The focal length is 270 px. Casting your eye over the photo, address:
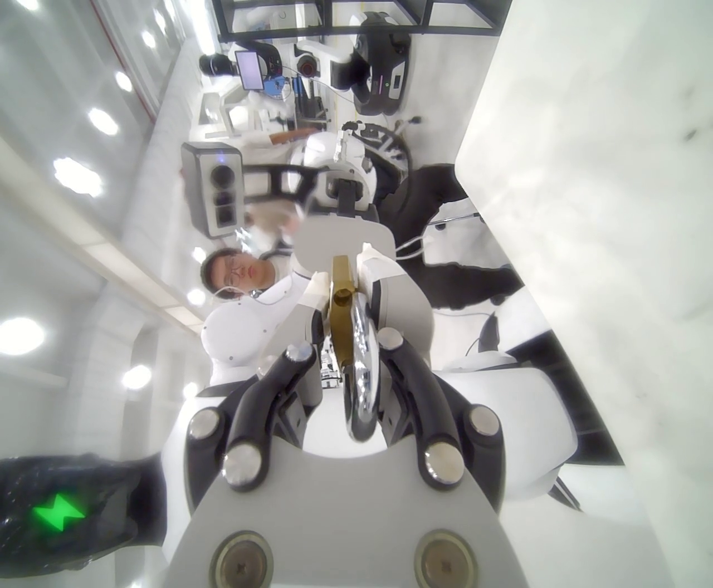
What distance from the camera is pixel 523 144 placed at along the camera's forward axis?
0.346m

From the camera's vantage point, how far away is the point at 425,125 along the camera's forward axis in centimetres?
161.6

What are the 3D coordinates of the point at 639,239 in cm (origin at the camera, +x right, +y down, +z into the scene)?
(26.6, -4.3, 23.6)

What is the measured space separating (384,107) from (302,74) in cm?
73.4

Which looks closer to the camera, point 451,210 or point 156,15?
point 451,210

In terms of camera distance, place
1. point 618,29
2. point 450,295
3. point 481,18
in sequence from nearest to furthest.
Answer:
point 618,29, point 450,295, point 481,18

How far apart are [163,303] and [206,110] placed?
135.93 inches

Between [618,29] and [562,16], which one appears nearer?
[618,29]

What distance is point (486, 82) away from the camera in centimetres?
38.6

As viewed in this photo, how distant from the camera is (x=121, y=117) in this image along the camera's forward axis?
3724 mm

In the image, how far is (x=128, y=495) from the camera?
1.178 feet

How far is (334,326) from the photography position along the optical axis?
0.101 m

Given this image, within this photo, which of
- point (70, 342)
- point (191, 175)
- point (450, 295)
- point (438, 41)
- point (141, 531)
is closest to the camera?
point (191, 175)

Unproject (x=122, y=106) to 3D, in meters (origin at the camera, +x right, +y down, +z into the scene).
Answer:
(-3.519, -2.684, 3.704)

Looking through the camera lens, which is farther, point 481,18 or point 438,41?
point 438,41

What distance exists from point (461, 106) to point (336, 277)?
153.8 centimetres

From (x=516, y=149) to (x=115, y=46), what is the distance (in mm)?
5680

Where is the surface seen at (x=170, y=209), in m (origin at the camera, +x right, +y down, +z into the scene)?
(-3.208, -1.304, 4.476)

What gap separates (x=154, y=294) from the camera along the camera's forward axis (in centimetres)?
417.8

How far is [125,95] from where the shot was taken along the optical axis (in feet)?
12.132

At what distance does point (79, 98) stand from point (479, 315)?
522.4 cm

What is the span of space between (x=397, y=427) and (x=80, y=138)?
17.037 ft

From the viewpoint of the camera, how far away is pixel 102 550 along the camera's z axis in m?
0.305
